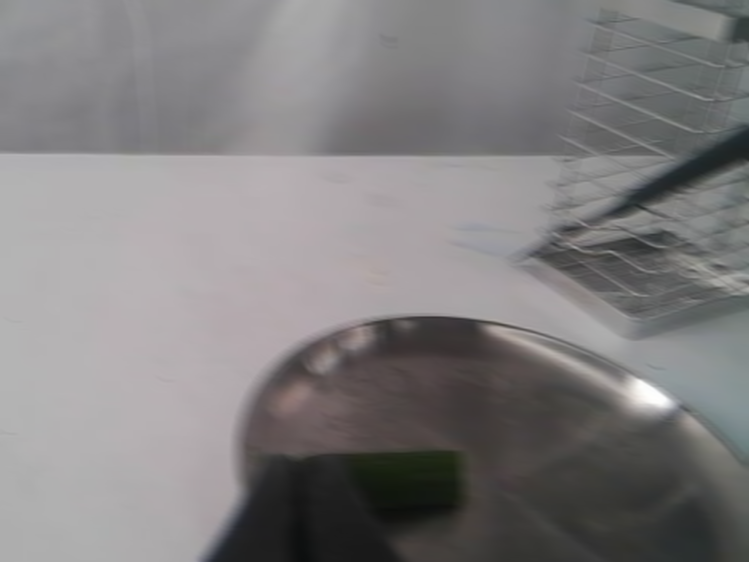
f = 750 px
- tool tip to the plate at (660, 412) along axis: 10.8 in
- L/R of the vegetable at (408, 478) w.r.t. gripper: right
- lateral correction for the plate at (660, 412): 8.0 in to the right
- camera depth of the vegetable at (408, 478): 13.4 in
